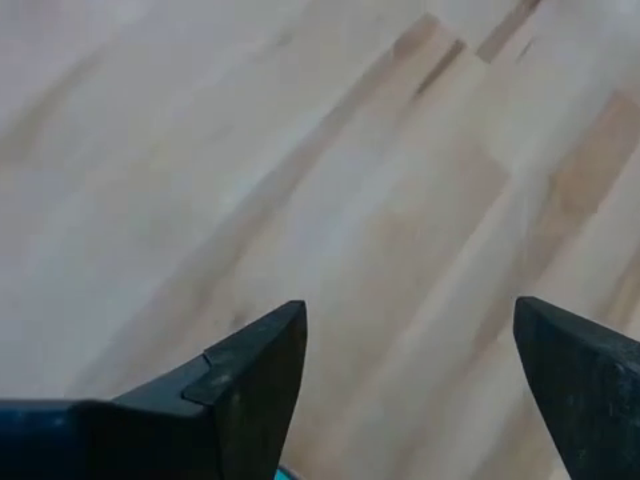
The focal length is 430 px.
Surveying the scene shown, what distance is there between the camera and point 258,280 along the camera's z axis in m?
0.180

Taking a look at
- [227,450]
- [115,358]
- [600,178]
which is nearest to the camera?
[227,450]

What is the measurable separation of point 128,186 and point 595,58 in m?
0.249

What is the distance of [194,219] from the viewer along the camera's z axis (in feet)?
0.598

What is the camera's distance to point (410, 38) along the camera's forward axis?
213mm

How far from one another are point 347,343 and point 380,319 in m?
0.017

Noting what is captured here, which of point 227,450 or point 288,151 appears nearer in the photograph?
point 227,450

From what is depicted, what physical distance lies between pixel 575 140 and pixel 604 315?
9.1 cm

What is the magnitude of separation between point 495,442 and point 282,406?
132 mm

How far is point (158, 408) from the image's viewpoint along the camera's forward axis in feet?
0.194

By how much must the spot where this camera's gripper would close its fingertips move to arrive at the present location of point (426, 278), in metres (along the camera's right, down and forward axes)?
(0.026, -0.003, 0.081)

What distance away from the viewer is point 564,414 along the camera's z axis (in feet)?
0.258

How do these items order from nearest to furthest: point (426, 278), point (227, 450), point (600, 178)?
1. point (227, 450)
2. point (426, 278)
3. point (600, 178)

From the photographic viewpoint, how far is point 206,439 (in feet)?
0.193

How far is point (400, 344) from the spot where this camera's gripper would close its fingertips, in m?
0.079

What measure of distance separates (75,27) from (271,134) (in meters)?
0.092

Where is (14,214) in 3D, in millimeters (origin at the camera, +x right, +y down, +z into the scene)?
(-115, -10, 175)

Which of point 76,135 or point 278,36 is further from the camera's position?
point 278,36

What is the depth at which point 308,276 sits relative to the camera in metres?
0.183

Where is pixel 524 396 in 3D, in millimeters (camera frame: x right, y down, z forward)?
(91, 70, 183)

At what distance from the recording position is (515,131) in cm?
21.0

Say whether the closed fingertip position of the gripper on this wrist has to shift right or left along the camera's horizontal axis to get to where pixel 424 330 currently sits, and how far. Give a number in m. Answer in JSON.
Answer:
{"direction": "right", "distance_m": 0.024}

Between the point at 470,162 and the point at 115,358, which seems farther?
the point at 470,162

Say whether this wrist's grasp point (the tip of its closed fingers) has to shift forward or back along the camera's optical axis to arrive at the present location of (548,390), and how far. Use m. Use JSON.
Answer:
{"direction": "back", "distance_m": 0.023}

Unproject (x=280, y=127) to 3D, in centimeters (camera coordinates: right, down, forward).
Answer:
(-1.7, -5.0, 19.5)

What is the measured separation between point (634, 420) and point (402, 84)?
180 millimetres

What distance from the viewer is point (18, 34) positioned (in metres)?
0.189
